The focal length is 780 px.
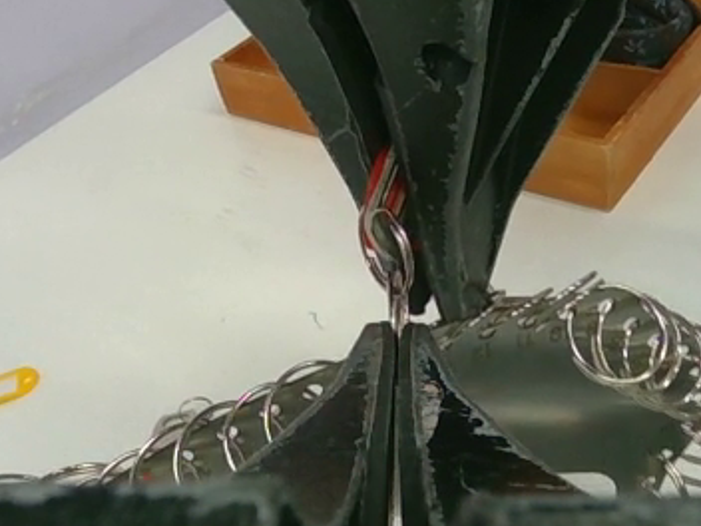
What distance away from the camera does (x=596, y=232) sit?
1.478 feet

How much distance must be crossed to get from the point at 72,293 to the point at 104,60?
0.35 metres

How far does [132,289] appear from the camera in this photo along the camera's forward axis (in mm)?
511

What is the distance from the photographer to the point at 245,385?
0.42m

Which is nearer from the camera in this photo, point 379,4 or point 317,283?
point 379,4

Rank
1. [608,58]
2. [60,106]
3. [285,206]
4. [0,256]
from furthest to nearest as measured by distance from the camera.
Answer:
[60,106] > [0,256] > [285,206] > [608,58]

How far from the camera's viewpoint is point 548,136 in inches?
6.46

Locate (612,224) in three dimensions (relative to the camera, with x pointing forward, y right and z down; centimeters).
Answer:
(45.2, 15.6, -2.3)

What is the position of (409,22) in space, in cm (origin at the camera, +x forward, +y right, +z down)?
(10.4, 0.8, -3.3)

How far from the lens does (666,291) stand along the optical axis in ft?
1.32

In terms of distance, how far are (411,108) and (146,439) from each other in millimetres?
331

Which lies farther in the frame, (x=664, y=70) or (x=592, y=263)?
(x=664, y=70)

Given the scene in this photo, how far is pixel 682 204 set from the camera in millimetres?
452

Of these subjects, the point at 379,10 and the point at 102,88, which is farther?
the point at 102,88

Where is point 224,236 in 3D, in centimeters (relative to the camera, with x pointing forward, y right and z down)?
(53.4, -8.4, -1.8)

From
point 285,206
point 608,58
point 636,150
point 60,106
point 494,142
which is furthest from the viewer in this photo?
point 60,106

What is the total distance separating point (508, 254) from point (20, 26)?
20.04 inches

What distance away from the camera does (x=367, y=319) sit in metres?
0.44

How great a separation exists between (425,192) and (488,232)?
0.04 meters

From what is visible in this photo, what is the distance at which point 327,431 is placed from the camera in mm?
94

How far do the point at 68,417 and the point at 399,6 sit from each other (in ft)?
1.28

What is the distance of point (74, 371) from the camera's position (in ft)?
1.53

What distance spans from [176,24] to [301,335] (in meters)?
0.52
